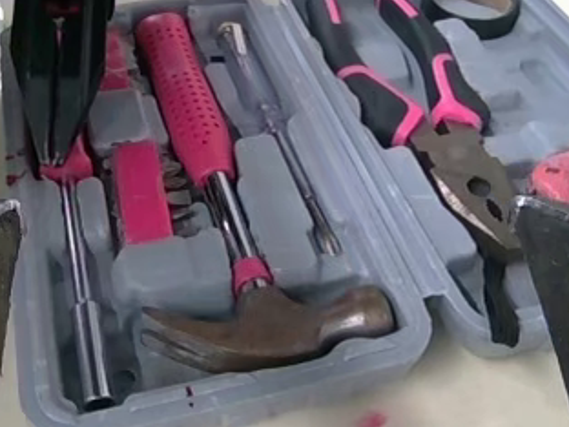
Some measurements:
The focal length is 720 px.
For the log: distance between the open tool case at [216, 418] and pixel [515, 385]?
9.3cm
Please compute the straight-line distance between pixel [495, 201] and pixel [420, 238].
3.2cm
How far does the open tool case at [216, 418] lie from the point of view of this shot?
20.5cm
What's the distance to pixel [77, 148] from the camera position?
25.6cm
